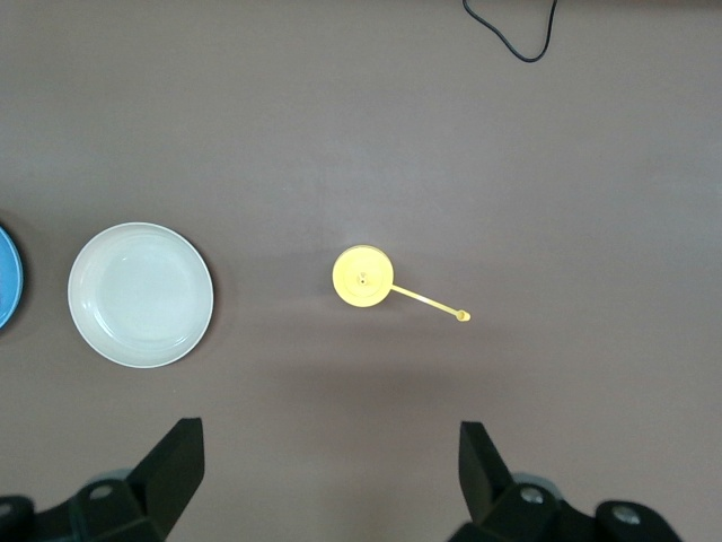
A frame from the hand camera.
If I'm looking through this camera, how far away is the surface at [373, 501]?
roughly 63.0 cm
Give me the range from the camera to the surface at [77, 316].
roughly 59.1 cm
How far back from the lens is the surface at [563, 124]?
roughly 58.7 cm
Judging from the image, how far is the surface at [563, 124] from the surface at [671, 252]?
roughly 23.3 cm
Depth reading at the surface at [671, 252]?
roughly 59.9 cm
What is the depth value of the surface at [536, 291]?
roughly 60.5 cm
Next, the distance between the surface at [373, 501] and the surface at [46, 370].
roughly 50.7 cm
